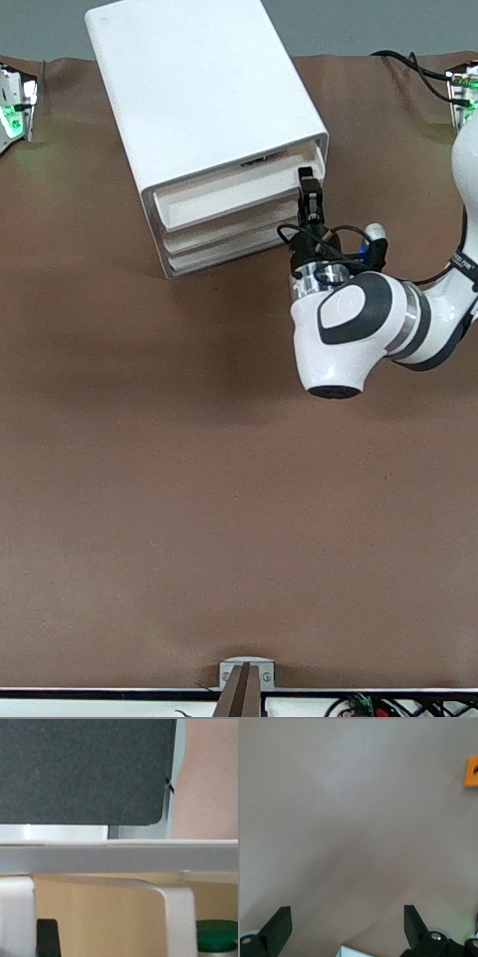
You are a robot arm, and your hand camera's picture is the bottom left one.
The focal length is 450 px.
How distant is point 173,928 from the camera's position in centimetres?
19.1

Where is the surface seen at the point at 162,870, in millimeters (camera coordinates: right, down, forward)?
(16, 12, 182)

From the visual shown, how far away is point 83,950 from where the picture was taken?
8.86 inches

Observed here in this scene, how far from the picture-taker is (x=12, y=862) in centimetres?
16.8

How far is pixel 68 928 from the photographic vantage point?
8.61 inches

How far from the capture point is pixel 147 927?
21.3 cm

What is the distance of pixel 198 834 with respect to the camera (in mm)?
572

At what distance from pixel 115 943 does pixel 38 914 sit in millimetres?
41

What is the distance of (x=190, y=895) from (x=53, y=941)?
2.77 inches

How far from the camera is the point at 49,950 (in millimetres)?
139

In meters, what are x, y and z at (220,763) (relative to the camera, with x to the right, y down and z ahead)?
(0.111, -0.084, 0.514)

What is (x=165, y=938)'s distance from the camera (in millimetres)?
194

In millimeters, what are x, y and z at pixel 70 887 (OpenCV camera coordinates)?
(-23, 23, 214)

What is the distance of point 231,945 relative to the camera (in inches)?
10.64
